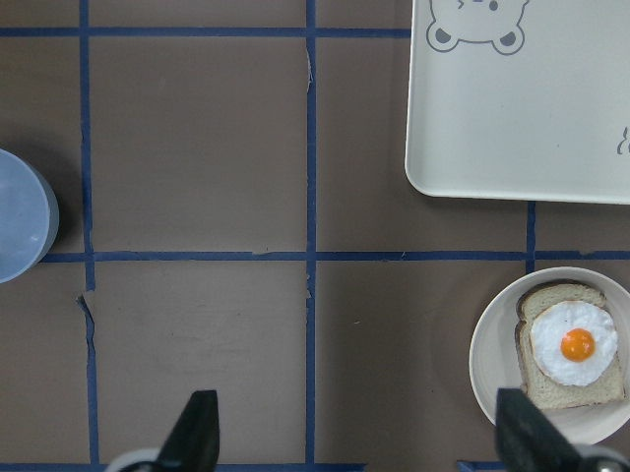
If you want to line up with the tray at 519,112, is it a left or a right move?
right
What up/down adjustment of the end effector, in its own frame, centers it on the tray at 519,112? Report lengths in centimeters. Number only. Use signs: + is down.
-15.3
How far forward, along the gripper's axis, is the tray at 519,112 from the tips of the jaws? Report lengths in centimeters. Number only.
34.8
